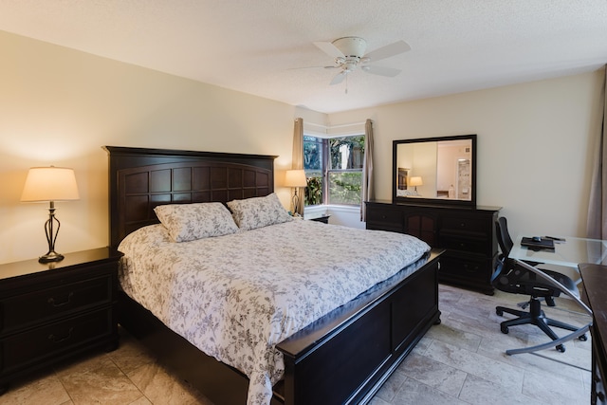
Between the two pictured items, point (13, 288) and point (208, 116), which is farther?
point (208, 116)

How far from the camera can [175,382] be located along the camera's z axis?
210 centimetres

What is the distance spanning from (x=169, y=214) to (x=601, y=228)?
4568 mm

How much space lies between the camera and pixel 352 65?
2.69 m

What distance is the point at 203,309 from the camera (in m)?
1.74

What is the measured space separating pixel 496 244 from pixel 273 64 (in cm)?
349

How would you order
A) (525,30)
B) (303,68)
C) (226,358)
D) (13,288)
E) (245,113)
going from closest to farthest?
(226,358) → (13,288) → (525,30) → (303,68) → (245,113)

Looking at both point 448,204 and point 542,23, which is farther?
point 448,204

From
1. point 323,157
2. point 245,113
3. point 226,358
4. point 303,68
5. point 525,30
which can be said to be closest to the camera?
point 226,358

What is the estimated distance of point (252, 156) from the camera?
13.5 ft

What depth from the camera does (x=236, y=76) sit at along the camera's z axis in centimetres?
349

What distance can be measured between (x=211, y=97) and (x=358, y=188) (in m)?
2.93

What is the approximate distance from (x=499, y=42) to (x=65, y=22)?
11.5 feet

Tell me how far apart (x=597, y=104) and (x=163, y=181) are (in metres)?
4.87

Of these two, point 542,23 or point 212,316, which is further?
point 542,23

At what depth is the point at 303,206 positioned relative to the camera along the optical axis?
4898mm

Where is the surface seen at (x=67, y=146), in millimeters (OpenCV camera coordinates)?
(-2154, -511, 2744)

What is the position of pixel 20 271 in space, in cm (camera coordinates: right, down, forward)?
(-202, 49, 214)

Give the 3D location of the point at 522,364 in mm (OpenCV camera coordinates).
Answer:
(1651, 1225, 2268)

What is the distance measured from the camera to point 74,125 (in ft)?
9.09

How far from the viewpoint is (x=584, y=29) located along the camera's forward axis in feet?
7.83

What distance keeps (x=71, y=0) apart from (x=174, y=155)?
1.57 m

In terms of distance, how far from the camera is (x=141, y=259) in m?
2.44
